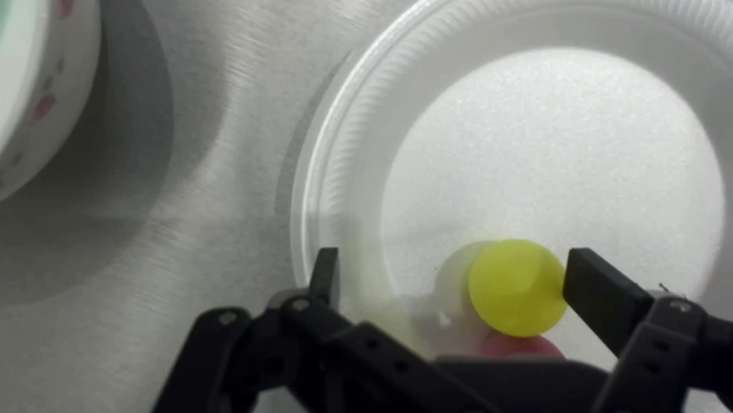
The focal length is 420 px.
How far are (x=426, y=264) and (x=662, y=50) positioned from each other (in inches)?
5.44

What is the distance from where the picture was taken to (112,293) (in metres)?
0.203

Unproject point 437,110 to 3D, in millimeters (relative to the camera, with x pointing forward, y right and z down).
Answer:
(191, 32, -44)

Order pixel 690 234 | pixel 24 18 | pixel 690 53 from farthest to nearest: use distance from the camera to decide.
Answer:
1. pixel 690 234
2. pixel 690 53
3. pixel 24 18

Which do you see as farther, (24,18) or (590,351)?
(590,351)

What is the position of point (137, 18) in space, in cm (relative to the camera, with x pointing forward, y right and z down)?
(18.8, -10.3, -8.5)

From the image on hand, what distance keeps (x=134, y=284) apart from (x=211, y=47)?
11.8cm

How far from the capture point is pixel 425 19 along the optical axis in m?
0.166

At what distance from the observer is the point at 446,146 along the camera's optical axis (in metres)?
0.193

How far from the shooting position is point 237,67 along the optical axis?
19.1 cm

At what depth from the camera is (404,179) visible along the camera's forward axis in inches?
7.66

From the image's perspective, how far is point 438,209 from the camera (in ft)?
0.646

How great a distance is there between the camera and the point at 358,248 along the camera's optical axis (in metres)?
0.195

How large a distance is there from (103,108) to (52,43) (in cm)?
8.1

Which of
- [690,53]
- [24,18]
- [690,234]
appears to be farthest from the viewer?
[690,234]

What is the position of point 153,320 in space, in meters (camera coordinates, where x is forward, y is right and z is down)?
(0.205, -0.104, 0.055)

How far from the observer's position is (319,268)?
137mm

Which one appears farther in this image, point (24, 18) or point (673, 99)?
point (673, 99)

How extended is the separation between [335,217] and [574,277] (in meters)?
0.097

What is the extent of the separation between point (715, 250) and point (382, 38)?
0.606 ft

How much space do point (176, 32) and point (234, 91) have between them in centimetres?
3.6

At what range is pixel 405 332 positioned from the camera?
202 mm

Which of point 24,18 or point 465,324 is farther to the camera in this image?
point 465,324
